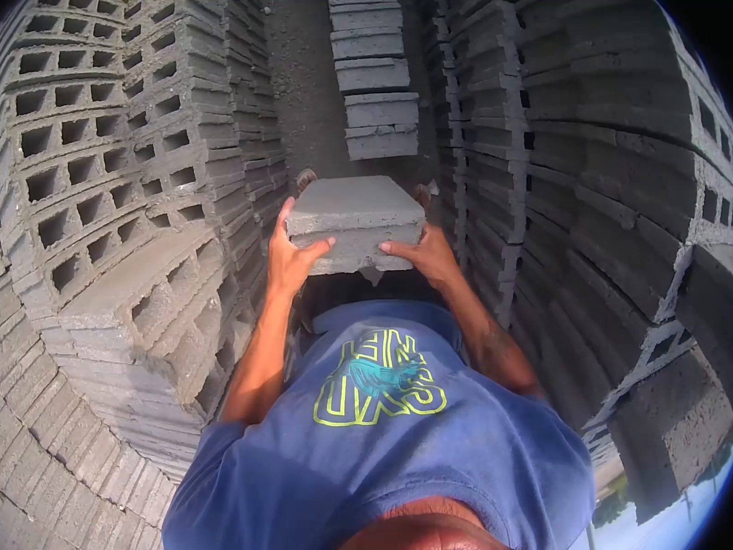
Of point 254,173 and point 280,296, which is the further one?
point 254,173

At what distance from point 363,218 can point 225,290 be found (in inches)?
15.73

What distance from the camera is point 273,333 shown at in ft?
1.244

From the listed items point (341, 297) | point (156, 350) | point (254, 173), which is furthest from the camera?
point (254, 173)

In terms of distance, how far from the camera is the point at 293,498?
0.452ft

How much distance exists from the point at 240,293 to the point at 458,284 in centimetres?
52.5

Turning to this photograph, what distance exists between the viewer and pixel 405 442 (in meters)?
0.176

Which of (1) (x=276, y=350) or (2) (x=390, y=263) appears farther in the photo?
(2) (x=390, y=263)

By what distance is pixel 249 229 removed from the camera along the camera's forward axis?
2.514ft

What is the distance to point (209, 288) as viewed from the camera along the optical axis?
526 mm

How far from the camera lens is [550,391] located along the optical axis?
41.8 centimetres

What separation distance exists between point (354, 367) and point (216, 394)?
1.244 feet

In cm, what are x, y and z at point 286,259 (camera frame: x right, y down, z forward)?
(-11.1, -2.2, 38.1)

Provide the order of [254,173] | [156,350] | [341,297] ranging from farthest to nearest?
[254,173], [341,297], [156,350]

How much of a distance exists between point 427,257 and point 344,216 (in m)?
0.133

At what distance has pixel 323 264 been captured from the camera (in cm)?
42.2

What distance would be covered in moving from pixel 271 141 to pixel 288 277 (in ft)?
2.776

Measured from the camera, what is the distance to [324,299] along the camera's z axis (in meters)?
0.613

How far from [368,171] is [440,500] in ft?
3.857

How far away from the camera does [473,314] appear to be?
389 mm

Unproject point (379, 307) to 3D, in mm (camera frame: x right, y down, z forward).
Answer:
(27, 67, 573)

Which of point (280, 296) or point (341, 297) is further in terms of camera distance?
point (341, 297)

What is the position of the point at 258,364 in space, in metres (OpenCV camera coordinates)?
(-0.152, 0.126, 0.362)
